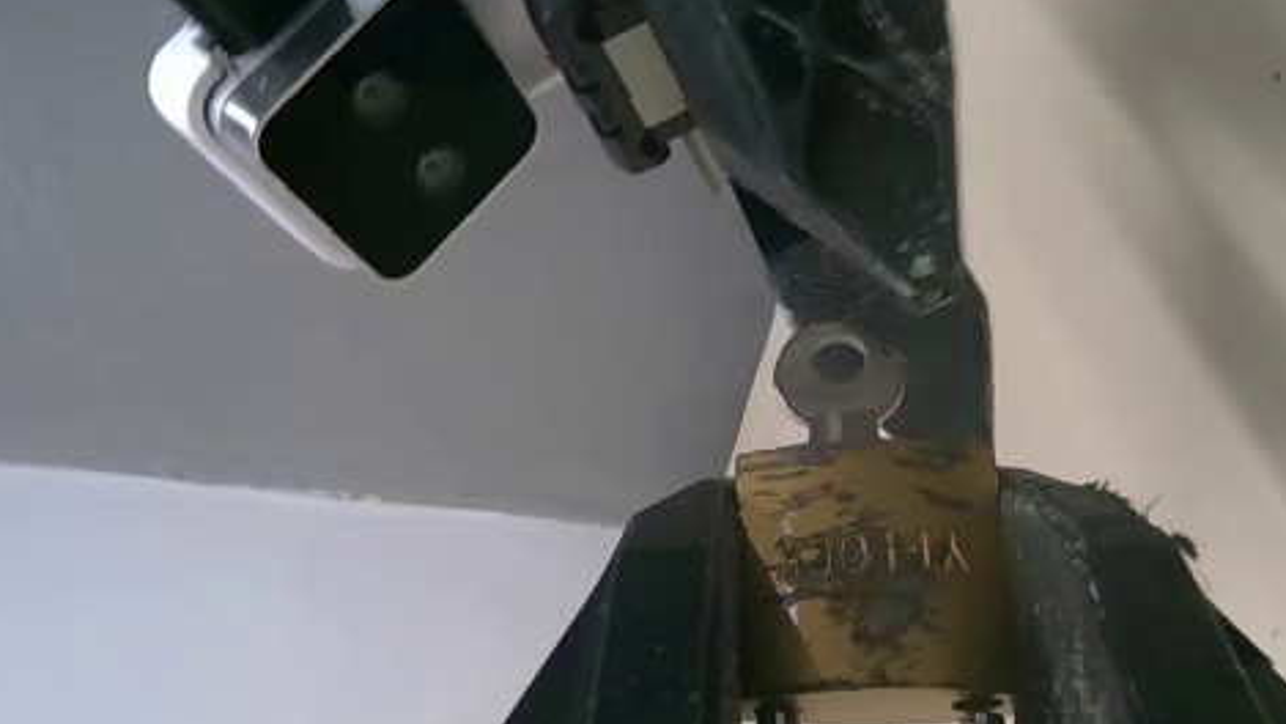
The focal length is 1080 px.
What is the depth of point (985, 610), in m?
0.09
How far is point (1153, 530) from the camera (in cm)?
8.0
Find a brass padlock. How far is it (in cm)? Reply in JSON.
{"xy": [876, 569], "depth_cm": 8.9}
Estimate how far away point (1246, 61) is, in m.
0.24
